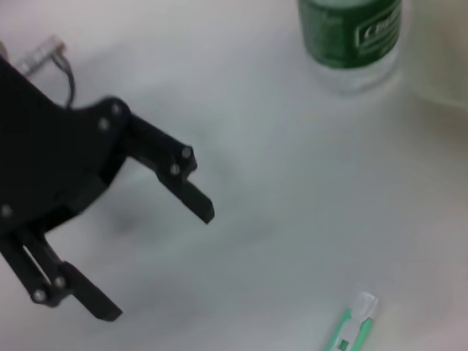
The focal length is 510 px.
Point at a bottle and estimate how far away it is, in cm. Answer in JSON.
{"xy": [351, 35], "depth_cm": 27.4}
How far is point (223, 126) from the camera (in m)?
0.344
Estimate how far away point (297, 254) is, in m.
0.299
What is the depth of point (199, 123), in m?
0.349
